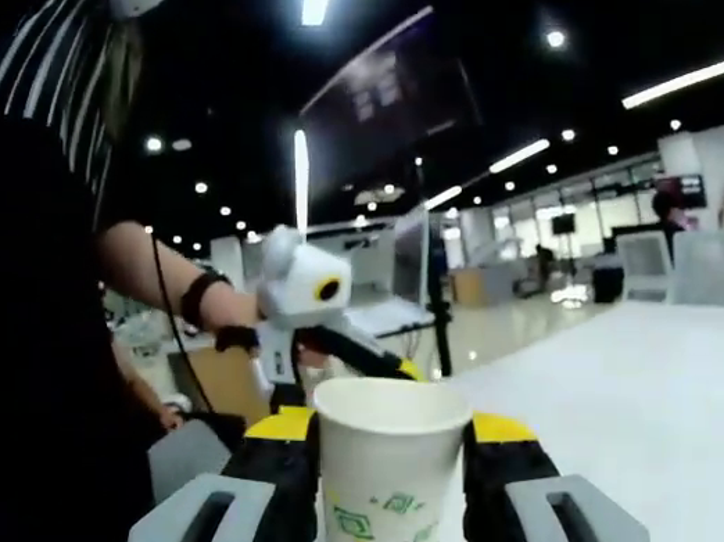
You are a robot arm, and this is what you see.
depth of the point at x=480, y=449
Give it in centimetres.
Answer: roughly 7.4 cm
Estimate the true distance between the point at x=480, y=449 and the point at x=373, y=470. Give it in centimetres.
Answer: roughly 3.5 cm
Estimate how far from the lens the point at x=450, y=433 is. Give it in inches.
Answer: roughly 3.2 in
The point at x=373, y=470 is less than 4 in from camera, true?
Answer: yep
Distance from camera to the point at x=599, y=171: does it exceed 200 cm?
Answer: yep
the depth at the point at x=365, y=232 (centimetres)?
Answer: roughly 657.4 cm
